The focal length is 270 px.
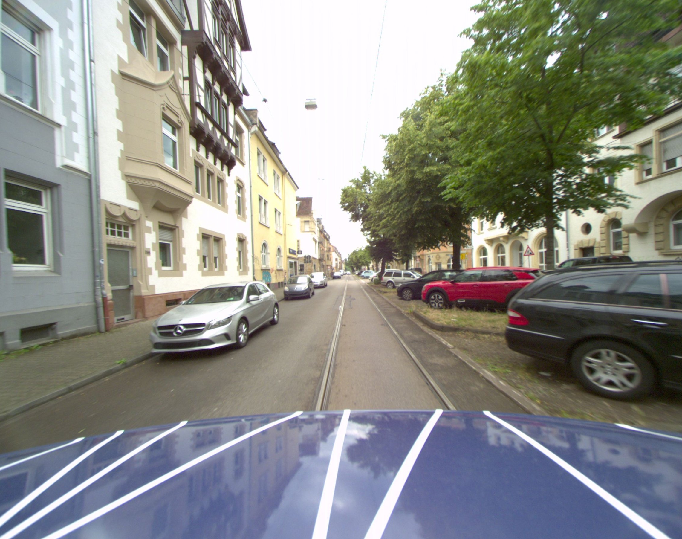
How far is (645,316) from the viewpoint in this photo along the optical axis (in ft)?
8.82

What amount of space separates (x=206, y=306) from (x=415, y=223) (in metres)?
9.33

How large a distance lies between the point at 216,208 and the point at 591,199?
1462 cm

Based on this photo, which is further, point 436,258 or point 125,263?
point 436,258

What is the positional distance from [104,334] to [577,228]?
24808 millimetres

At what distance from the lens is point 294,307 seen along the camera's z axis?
44.5 ft

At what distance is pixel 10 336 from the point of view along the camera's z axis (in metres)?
5.48

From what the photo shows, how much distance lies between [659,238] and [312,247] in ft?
137

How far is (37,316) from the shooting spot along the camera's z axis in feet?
19.7

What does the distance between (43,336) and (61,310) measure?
2.08ft

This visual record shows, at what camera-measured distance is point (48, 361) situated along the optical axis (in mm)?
5557

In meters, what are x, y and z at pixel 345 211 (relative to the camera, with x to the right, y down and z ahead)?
(0.42, -5.25, 24.68)

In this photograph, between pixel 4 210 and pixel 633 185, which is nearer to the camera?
pixel 4 210

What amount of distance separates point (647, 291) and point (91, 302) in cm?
1069

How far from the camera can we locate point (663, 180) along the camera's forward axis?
1218 cm

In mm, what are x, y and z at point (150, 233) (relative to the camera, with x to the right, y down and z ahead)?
(-6508, -1216, 9491)

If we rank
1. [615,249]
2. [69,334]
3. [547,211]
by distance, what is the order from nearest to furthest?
[547,211], [69,334], [615,249]

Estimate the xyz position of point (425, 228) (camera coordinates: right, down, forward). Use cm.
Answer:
(382, -183, 1225)

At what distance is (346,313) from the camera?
34.9ft

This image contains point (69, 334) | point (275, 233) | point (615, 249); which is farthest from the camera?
point (275, 233)

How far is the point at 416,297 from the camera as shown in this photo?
12.6 metres

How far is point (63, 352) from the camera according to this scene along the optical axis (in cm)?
614

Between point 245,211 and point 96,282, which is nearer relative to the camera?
point 96,282
